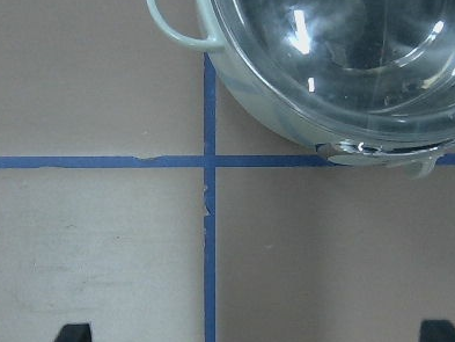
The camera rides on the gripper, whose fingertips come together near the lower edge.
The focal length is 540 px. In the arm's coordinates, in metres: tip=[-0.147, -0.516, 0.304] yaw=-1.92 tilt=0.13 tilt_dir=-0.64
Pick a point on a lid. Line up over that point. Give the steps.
Lid: pixel (380, 53)
Spot straight below the gripper: (225, 223)
Gap right in the image ≈ 0.106 m
Gap up in the image ≈ 0.123 m
Image right, in the arm's axes = (cos(yaw), sin(yaw)) = (cos(-1.92), sin(-1.92)) = (-0.342, -0.940)
Image up, in the arm's axes = (-sin(yaw), cos(yaw)) = (0.940, -0.342)
Move = gap right × image right + gap up × image up = 0.106 × (-0.342, -0.940) + 0.123 × (0.940, -0.342) = (0.079, -0.142) m
Goal = tip + move = (-0.147, -0.516) + (0.079, -0.142) = (-0.068, -0.658) m
Length of the move = √(0.079² + (-0.142)²) = 0.162 m
Lined up before moving (within 0.02 m)? 0.162 ≥ 0.02, so no
